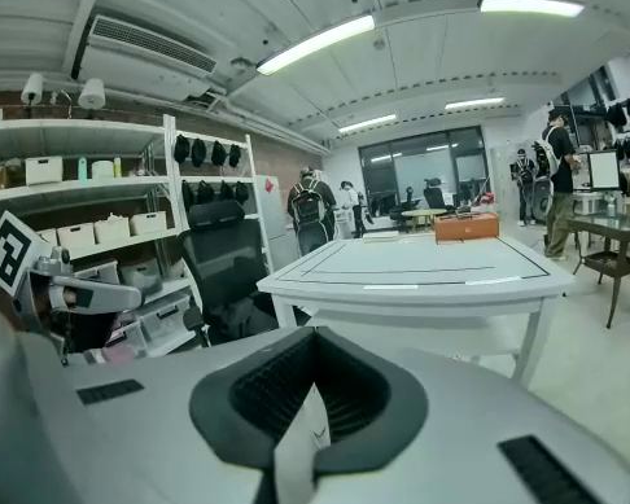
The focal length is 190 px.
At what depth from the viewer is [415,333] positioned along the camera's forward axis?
536mm

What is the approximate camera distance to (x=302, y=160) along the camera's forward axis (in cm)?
451.7

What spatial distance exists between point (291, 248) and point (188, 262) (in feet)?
6.337

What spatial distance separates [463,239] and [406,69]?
318.8 cm

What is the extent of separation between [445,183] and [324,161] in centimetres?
347.3

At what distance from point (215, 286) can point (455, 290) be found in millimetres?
1159

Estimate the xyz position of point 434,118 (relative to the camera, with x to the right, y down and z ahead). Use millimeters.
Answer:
(3144, -3420, 3894)

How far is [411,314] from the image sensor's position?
0.405m

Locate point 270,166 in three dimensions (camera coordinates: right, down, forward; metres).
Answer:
(-0.856, -1.601, 3.423)

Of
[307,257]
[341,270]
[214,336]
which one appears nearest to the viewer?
[341,270]

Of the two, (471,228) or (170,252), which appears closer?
(471,228)

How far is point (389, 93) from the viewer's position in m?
2.776

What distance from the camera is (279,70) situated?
1.961 meters

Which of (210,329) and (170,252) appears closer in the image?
(210,329)

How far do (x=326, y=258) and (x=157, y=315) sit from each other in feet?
4.586

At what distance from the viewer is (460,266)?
17.30 inches

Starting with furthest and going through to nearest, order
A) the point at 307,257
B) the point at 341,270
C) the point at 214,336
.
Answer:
the point at 214,336, the point at 307,257, the point at 341,270

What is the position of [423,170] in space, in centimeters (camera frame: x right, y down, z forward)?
(289.9, -213.5, 451.3)

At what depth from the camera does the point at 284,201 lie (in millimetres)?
3760

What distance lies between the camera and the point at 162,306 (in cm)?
128.6

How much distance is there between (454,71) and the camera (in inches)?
77.40

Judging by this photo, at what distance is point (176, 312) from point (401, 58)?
12.903 feet

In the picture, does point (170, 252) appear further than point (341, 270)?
Yes
